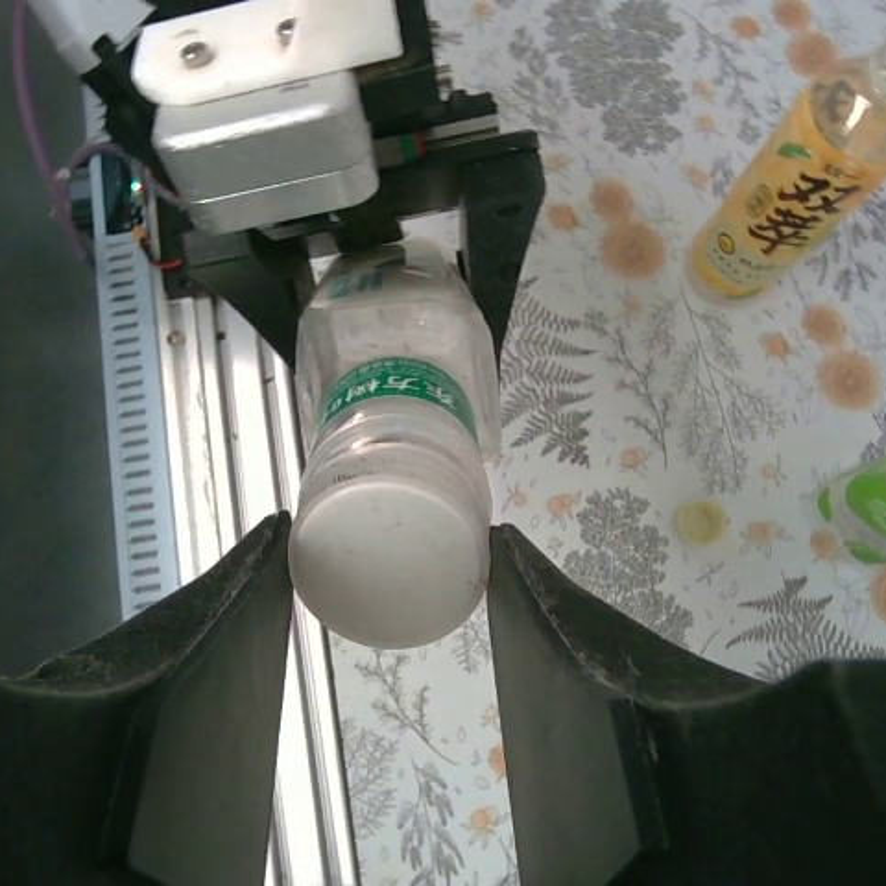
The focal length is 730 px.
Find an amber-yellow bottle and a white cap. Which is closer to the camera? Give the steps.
Amber-yellow bottle: pixel (859, 124), depth ≈ 33.9 cm
White cap: pixel (390, 554), depth ≈ 13.5 cm
Depths: 13.5 < 33.9
Closer: white cap
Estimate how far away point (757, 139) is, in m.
0.54
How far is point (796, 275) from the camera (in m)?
0.52
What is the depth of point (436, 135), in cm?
19.6
